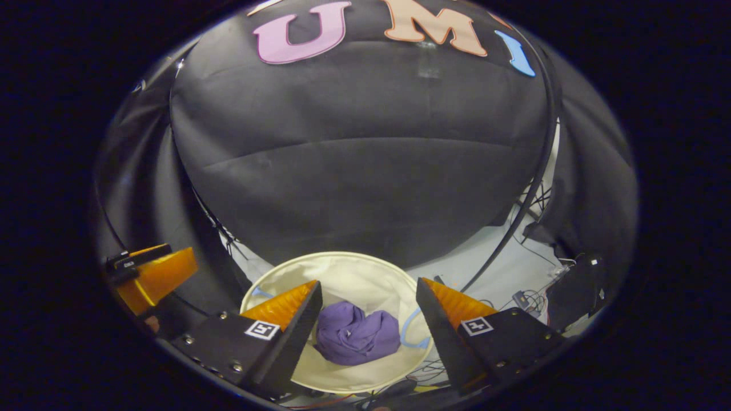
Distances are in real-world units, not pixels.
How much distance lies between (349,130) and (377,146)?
8.7 centimetres

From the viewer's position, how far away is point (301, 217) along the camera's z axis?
54.2 centimetres

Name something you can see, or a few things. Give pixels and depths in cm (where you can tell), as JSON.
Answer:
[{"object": "round cream laundry hamper", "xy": [343, 270], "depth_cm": 38.7}, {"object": "pale floor", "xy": [502, 274], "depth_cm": 71.6}, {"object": "crumpled purple garment", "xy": [357, 340]}]

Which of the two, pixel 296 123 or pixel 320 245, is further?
pixel 320 245

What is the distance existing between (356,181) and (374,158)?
8.8cm

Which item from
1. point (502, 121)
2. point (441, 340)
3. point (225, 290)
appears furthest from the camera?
point (225, 290)

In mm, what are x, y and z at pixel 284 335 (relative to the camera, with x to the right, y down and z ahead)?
(-45, 77, 69)

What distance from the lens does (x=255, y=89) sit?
1.024 ft

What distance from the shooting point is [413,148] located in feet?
1.51

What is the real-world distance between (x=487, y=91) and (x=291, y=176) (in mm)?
657

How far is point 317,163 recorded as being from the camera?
45.7cm

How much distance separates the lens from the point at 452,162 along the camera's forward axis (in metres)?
0.50

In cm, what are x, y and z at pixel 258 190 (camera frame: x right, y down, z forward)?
(-31.7, -6.3, 46.5)

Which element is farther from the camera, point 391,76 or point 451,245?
point 451,245

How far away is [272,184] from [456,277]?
89.0cm

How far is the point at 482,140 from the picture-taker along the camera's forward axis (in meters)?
0.45

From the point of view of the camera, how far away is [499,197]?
0.61 m

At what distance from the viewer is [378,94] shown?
0.37m
